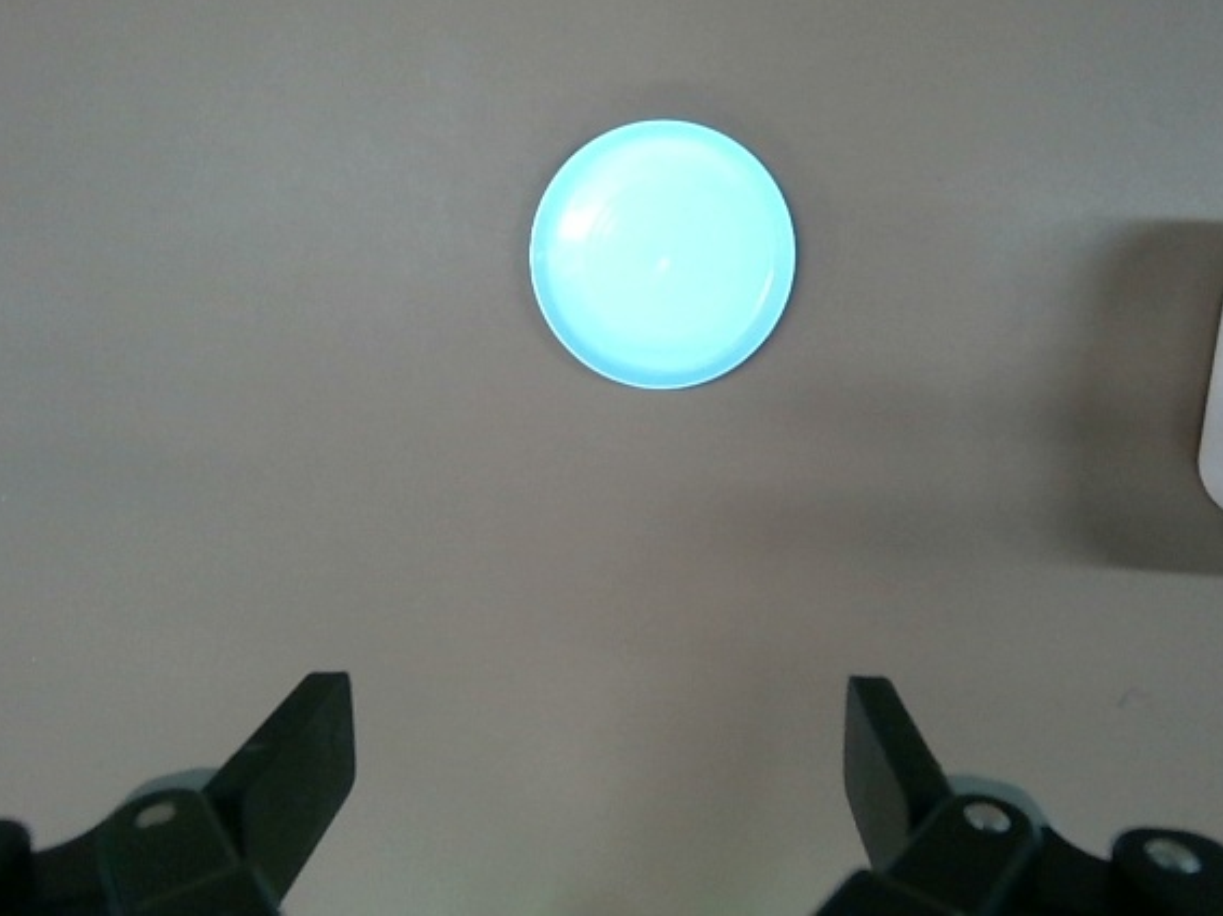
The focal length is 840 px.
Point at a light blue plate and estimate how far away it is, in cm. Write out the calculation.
Position in the image: (660, 247)
Endpoints: (662, 122), (662, 387)
Size in pixels = 387 - 122 = 265 px
True size ≈ 18.7 cm
Depth = focal length × true size / size in pixels = 840 × 18.7 / 265 = 59.3 cm
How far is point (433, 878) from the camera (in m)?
0.688
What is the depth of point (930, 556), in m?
0.636
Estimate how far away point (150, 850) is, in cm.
9.8
